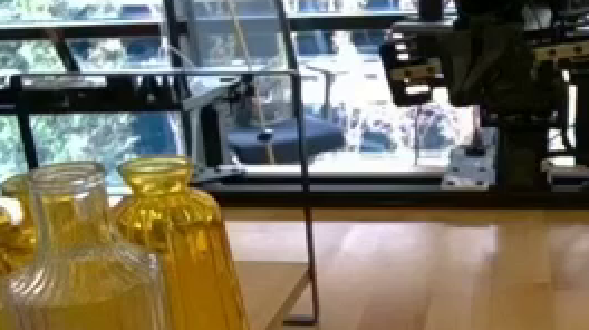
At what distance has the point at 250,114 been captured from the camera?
265.6 centimetres

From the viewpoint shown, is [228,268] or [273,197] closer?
[228,268]

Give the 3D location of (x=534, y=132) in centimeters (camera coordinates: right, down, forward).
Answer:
(23.6, -3.3, 69.2)

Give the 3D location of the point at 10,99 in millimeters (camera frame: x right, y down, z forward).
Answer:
(-714, -160, 2053)

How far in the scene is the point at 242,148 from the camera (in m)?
2.526

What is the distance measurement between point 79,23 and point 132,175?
2.728 m

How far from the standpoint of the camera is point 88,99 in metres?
2.067

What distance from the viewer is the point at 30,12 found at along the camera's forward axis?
117.91 inches

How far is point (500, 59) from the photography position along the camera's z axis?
1.757 feet

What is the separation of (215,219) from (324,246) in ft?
0.962

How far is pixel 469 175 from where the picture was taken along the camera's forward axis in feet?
2.401

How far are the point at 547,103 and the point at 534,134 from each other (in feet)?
0.169

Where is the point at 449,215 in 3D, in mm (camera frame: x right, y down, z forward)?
(153, 49, 699)

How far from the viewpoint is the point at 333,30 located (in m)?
2.826

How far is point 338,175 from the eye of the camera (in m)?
0.793

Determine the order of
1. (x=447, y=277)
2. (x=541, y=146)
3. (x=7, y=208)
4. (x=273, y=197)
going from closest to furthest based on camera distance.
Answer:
(x=7, y=208)
(x=447, y=277)
(x=541, y=146)
(x=273, y=197)

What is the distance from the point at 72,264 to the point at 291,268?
0.714 feet

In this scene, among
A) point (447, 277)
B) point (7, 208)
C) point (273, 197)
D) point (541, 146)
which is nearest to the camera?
point (7, 208)

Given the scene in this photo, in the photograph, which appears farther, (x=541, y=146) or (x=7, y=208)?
(x=541, y=146)

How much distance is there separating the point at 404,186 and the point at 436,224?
0.076m

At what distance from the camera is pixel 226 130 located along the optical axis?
8.210 feet

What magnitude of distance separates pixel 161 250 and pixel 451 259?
312 millimetres

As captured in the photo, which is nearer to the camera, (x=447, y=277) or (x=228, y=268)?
(x=228, y=268)
